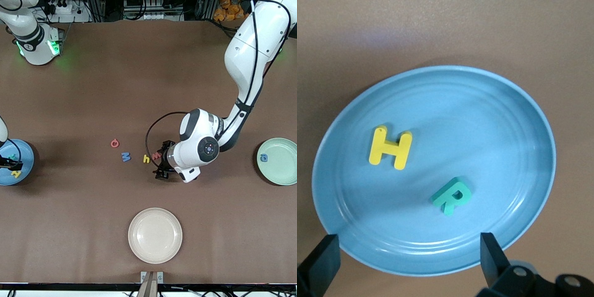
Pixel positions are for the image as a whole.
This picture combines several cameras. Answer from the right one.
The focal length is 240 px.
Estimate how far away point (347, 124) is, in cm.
17.1
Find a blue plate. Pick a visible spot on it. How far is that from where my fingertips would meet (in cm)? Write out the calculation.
Where the fingertips would meet: at (410, 236), depth ≈ 16.4 cm
Blue plate: at (499, 123), depth ≈ 19.8 cm
Forward = object depth - fingertip depth = 19.8 - 16.4 = 3.4 cm
Right of the fingertips ≈ 7.1 cm
Down from the fingertips ≈ -8.1 cm
Straight-line distance = sqrt(forward^2 + right^2 + down^2) = sqrt(3.4^2 + 7.1^2 + (-8.1)^2) = 11.3 cm
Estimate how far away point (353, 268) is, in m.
0.25
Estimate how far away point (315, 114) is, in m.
0.18
